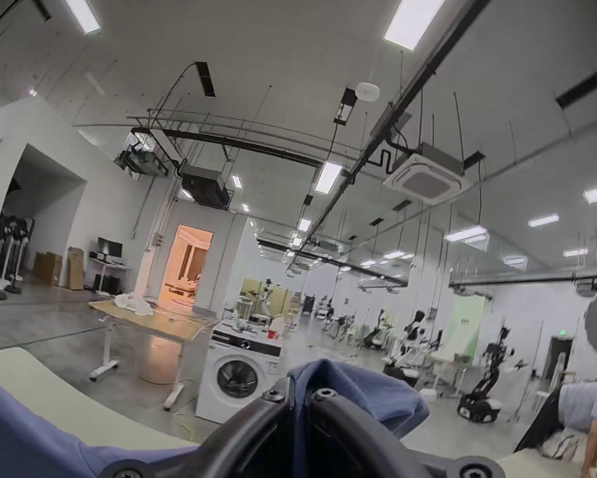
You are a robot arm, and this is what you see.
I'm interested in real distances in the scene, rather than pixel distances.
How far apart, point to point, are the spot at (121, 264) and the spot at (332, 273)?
674cm
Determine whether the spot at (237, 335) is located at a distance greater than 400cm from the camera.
nope
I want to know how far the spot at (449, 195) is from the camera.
330cm
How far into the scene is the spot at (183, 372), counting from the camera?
245cm
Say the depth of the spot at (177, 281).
664cm
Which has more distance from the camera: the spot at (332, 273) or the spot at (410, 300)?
the spot at (332, 273)
